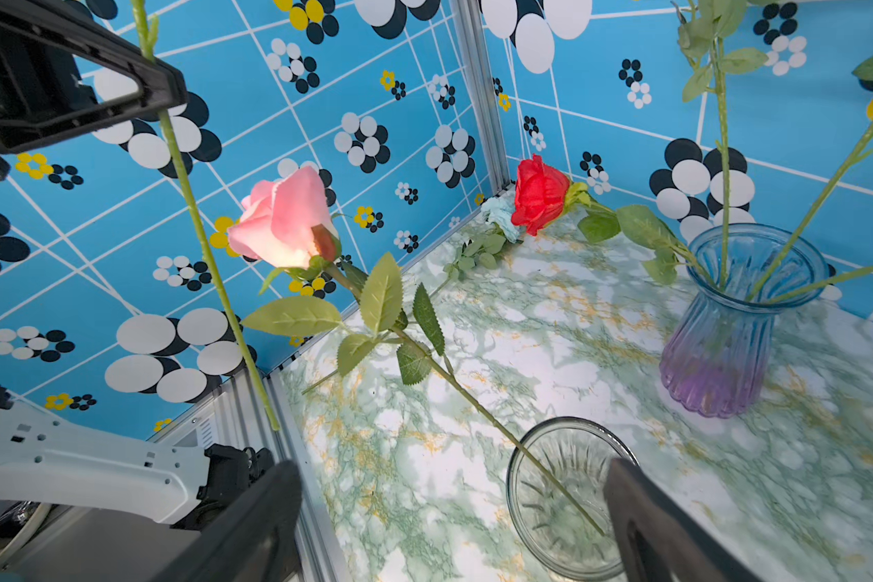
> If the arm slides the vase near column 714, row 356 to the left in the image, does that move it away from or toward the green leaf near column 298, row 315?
toward
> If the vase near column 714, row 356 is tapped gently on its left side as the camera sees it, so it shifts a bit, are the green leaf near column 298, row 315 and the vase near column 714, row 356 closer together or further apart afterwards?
further apart
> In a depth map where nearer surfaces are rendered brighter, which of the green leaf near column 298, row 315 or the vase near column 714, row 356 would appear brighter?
the green leaf
